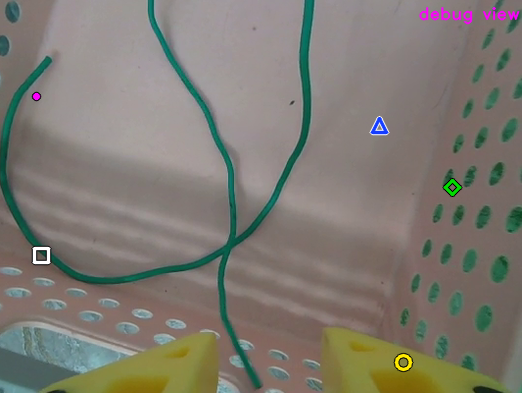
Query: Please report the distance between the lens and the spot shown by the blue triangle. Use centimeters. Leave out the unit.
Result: 17.5
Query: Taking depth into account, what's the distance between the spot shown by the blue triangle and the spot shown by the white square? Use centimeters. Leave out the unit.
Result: 17.0
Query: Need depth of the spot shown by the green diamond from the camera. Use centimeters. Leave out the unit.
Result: 15.0
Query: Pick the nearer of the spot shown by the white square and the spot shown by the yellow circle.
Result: spot shown by the yellow circle
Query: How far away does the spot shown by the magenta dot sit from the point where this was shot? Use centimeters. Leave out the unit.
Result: 18.1
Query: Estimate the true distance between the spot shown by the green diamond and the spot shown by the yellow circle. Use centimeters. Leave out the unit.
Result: 9.9
